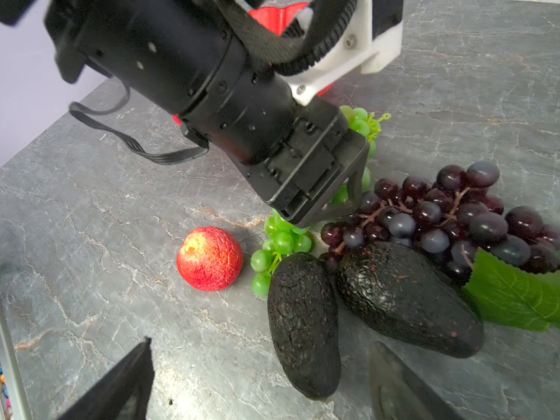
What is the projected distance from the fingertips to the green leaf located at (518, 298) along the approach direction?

0.050 m

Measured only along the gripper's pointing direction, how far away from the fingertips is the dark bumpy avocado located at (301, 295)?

0.069 m

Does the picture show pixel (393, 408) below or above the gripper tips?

Below

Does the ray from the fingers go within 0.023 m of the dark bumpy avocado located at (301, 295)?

No

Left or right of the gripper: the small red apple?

Left

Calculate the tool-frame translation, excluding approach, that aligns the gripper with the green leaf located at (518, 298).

0.159 m right, 0.023 m down

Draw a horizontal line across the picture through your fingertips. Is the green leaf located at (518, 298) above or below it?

Above

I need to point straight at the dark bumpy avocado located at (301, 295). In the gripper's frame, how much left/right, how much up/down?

0.031 m right, 0.038 m down

